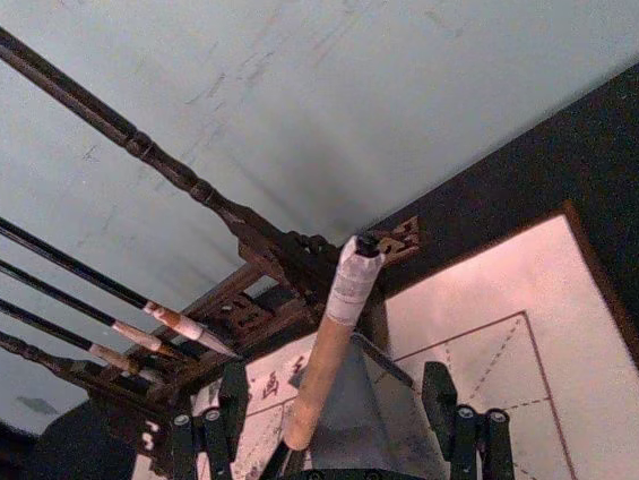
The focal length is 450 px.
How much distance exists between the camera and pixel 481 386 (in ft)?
0.79

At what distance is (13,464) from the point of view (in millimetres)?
848

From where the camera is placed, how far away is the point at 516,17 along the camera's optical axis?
278 millimetres

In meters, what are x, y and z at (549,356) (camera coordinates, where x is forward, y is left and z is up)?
(0.224, -0.115, -0.058)

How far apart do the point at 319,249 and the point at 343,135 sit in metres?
0.10

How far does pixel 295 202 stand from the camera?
0.40 metres

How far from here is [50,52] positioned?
313mm

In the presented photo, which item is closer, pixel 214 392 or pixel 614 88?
pixel 614 88

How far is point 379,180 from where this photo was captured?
0.38 meters

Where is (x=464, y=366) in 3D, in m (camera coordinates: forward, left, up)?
(0.256, -0.083, -0.072)

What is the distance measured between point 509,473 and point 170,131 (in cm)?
32.8

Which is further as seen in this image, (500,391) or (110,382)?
(110,382)

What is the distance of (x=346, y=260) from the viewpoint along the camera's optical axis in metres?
0.16

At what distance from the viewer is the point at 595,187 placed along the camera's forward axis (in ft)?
0.85

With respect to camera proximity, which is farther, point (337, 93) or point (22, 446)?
point (22, 446)

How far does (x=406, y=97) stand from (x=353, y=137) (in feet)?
0.17

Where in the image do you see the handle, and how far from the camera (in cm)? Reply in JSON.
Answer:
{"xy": [320, 367], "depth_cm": 18.4}

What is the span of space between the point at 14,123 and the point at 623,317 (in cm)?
44.2
